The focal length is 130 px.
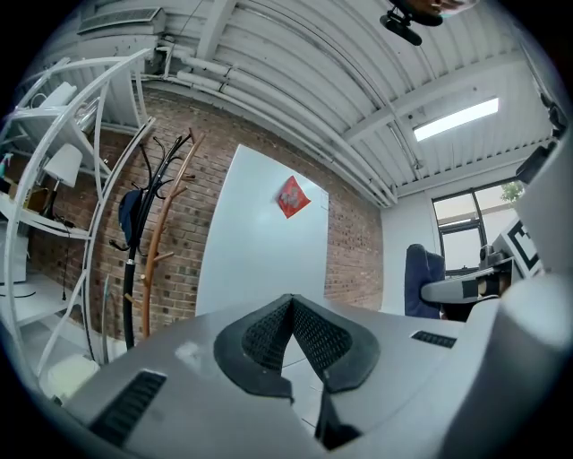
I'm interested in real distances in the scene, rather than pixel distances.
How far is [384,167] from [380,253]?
1666mm

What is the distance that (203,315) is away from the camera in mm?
311

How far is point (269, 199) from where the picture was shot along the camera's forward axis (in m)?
0.498

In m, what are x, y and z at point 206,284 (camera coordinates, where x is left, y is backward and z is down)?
(0.234, -0.334, 0.157)

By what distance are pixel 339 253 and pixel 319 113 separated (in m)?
1.800

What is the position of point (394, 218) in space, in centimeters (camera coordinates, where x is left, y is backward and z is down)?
(-230.0, -254.4, -23.8)

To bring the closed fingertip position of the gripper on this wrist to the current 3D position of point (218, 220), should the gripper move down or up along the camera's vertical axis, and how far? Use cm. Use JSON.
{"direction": "up", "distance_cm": 8.1}

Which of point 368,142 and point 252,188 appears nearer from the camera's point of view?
point 252,188

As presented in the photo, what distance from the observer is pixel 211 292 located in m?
0.338

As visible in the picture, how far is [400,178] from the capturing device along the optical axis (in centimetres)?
221.0

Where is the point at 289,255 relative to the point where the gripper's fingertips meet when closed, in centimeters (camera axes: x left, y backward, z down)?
(0.7, -40.4, 4.9)

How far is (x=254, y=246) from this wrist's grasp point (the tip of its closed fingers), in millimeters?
350

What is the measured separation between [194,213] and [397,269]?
10.995ft

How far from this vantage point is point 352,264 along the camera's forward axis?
1799 mm

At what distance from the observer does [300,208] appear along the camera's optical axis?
0.566 m

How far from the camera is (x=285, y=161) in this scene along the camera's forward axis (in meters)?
1.410

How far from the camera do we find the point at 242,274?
400 millimetres

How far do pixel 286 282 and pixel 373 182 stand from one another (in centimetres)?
237.2

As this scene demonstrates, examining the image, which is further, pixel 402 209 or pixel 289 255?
pixel 402 209

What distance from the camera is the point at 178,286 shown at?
71.3cm

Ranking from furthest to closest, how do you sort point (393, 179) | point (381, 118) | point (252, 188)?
point (393, 179)
point (381, 118)
point (252, 188)

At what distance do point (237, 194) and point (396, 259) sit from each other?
3145mm

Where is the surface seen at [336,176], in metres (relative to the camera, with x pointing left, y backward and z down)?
(-0.719, -1.950, -0.815)

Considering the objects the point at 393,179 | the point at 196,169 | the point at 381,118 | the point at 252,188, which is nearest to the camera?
the point at 252,188

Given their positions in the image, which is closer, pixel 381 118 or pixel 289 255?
pixel 289 255

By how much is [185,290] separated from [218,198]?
2.511 feet

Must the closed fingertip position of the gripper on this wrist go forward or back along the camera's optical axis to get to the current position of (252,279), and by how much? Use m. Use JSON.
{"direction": "forward", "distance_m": 0.306}
